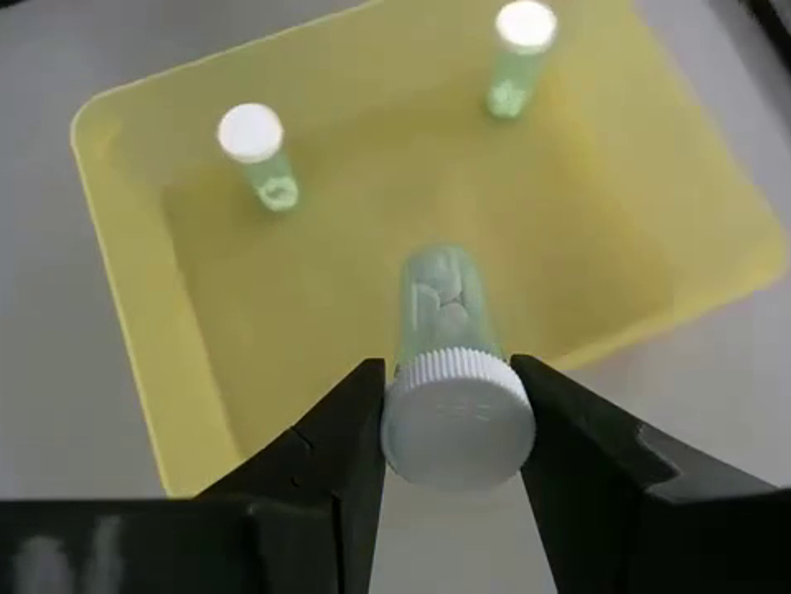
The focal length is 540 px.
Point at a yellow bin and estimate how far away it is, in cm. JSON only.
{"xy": [147, 231], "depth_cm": 25.4}
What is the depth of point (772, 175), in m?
0.282
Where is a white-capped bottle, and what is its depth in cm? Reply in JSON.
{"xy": [449, 383], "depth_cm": 8.3}
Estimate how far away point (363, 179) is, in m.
0.283
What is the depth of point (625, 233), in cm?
27.2
